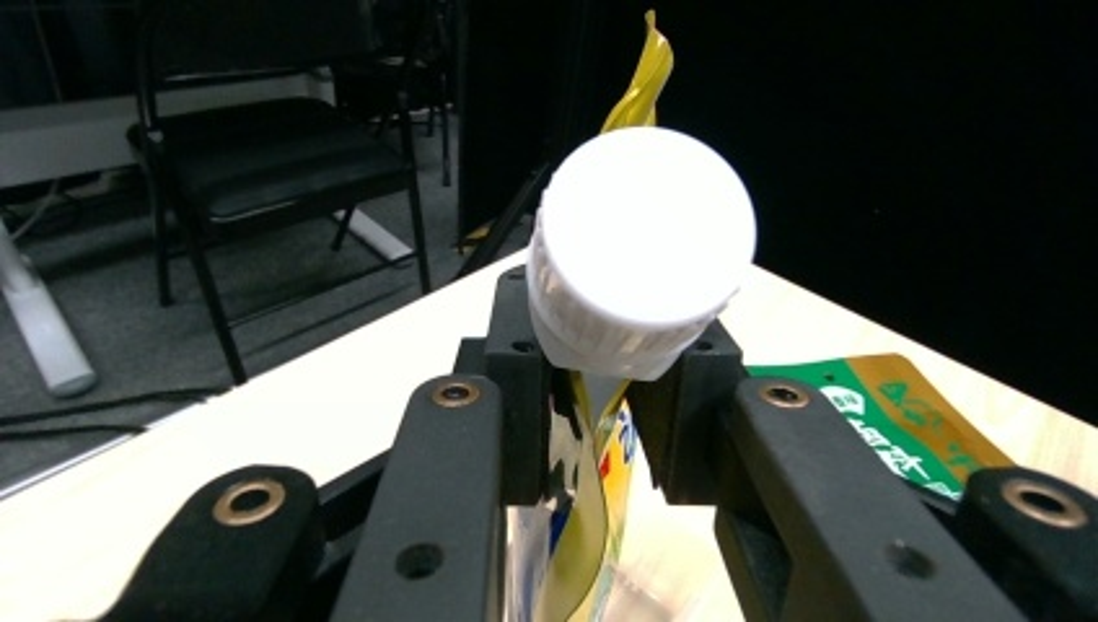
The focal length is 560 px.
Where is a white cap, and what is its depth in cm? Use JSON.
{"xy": [643, 242], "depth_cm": 6.5}
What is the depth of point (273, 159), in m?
0.974
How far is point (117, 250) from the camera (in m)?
1.394
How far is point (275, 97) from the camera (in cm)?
133.2
